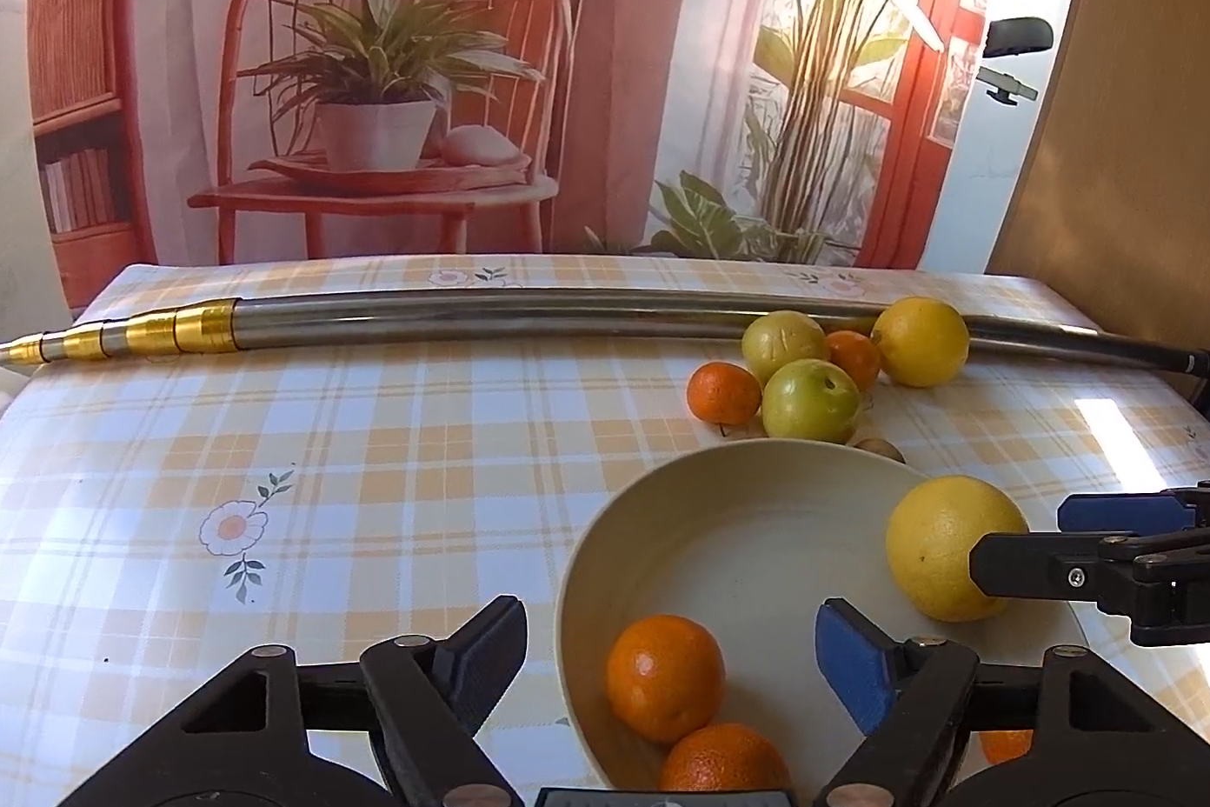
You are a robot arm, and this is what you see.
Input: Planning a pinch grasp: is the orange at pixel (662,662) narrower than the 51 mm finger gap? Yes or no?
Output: yes
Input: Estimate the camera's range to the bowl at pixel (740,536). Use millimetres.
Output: 257 mm
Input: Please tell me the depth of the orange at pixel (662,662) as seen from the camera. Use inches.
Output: 6.7 in
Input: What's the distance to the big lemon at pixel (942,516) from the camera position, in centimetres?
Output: 21.7 cm
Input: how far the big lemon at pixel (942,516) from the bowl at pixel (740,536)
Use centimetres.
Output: 8.0 cm
